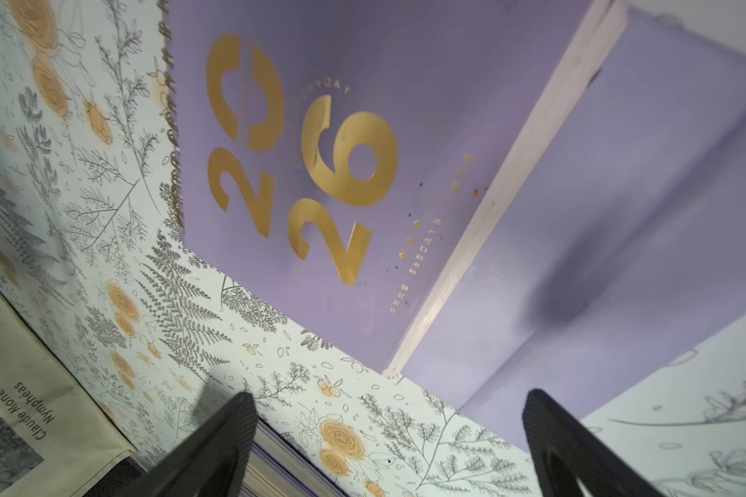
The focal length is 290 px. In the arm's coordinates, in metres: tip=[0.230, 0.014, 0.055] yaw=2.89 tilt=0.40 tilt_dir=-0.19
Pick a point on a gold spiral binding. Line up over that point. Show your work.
Gold spiral binding: pixel (162, 4)
Spot straight below the gripper: (427, 315)
Gap right in the picture ≈ -0.119 m
Gap up in the picture ≈ 0.116 m
Picture right, in the arm's axes = (cos(yaw), sin(yaw)) = (cos(2.89), sin(2.89)) = (-0.969, 0.249)
Picture up, in the arm's axes = (-sin(yaw), cos(yaw)) = (-0.249, -0.969)
Move = gap right × picture right + gap up × picture up = -0.119 × (-0.969, 0.249) + 0.116 × (-0.249, -0.969) = (0.086, -0.142) m
Target = tip + move = (0.230, 0.014) + (0.086, -0.142) = (0.316, -0.128) m
Distance to move = √(0.086² + (-0.142)²) = 0.166 m
Lined up already (within 0.02 m)? 0.166 ≥ 0.02, so no
